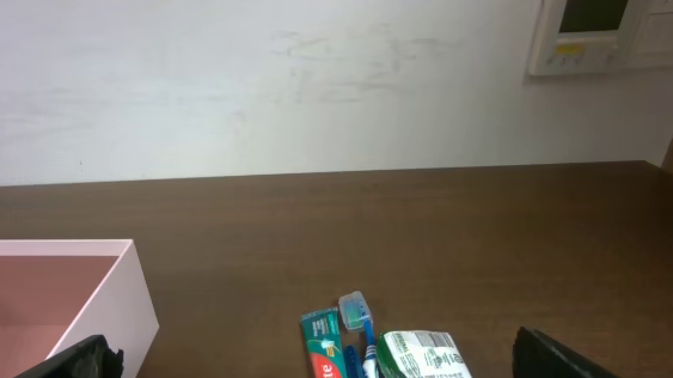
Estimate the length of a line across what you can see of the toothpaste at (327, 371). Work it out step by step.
Real size ≈ 2.1 cm
Edge pixels: (314, 374), (344, 369)
Size in pixels = √((344 − 314)² + (374 − 369)²) = 30 px
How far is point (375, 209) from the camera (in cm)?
51.4
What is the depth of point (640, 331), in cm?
31.9
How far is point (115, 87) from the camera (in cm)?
56.2
